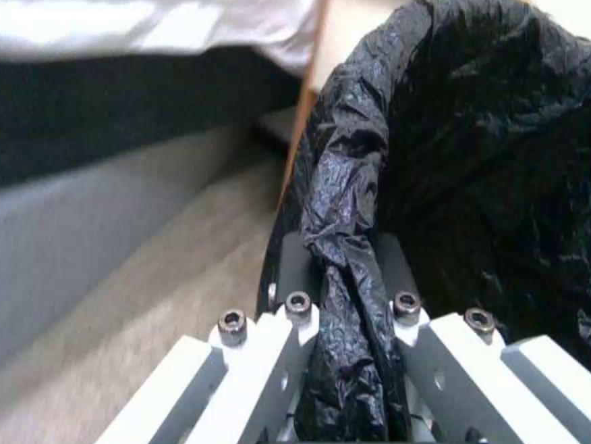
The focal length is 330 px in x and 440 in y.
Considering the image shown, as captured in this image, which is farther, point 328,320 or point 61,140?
point 61,140

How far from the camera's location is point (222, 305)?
0.583 m

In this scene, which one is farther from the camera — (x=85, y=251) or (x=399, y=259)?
(x=85, y=251)

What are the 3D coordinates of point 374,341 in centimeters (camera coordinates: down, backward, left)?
(2.4, -8.9, -2.2)

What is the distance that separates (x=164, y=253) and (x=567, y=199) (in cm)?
59.4

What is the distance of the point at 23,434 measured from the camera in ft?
1.227

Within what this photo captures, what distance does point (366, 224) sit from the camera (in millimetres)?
106

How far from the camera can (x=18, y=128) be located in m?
0.330

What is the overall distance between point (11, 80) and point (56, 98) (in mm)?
42

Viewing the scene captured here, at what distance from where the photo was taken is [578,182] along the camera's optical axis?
0.602ft

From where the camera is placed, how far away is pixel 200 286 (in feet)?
1.947

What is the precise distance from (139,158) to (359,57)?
0.466 meters

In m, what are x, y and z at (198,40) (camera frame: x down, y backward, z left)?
(-0.164, -0.401, 0.117)

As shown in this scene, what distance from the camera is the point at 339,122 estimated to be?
4.65 inches

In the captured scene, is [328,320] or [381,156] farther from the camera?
[381,156]

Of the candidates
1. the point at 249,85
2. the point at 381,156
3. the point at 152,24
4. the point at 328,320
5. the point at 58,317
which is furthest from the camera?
the point at 249,85

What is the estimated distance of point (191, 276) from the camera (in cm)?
60.5

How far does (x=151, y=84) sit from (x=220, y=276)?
0.290 metres

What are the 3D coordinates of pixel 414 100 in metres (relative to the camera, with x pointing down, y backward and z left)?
(-0.042, -0.152, -0.056)

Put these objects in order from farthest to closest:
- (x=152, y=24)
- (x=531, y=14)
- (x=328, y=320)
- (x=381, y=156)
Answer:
1. (x=152, y=24)
2. (x=531, y=14)
3. (x=381, y=156)
4. (x=328, y=320)

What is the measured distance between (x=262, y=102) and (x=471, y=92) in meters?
0.557

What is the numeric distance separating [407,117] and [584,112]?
0.100m

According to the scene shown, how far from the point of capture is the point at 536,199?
0.194m
